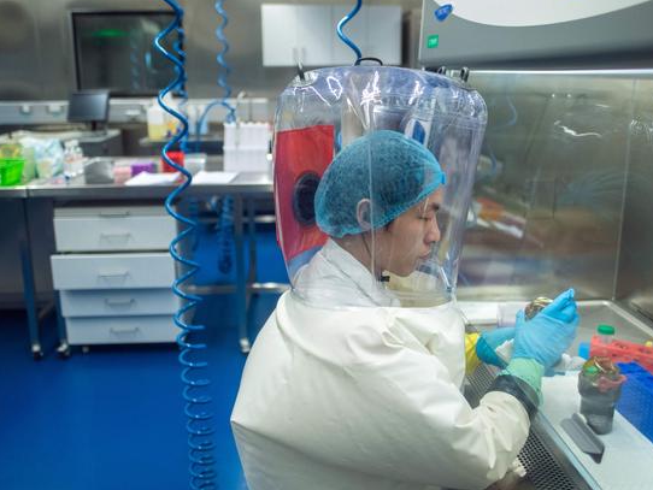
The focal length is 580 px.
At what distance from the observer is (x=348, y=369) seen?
0.83 m

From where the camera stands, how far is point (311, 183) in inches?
38.3

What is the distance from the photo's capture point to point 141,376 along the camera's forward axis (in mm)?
2778

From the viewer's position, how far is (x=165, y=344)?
10.1 feet

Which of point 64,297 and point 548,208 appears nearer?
point 548,208

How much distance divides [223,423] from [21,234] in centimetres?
138

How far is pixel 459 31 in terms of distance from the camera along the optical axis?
3.16ft

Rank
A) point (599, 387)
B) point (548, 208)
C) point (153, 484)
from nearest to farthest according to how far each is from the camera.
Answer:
point (599, 387)
point (548, 208)
point (153, 484)

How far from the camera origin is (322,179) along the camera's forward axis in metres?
0.94

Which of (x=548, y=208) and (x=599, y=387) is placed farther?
(x=548, y=208)

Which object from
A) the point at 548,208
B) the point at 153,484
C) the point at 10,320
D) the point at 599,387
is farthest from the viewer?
the point at 10,320

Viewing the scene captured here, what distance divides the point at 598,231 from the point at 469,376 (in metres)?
0.52

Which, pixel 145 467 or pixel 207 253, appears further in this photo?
pixel 207 253

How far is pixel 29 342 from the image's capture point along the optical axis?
10.2ft

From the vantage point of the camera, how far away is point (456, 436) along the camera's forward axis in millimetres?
807

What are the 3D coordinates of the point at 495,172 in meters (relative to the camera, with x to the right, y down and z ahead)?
(0.48, -0.21, 1.65)

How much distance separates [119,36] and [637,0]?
574 centimetres

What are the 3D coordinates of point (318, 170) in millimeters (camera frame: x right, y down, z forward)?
(-13, -127, 979)

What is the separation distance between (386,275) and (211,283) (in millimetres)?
3145

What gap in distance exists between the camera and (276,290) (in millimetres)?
3496

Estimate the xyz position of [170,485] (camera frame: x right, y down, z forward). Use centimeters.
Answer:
(-55, 85, 206)

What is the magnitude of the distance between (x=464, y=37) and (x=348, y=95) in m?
0.21

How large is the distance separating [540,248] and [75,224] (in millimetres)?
2125
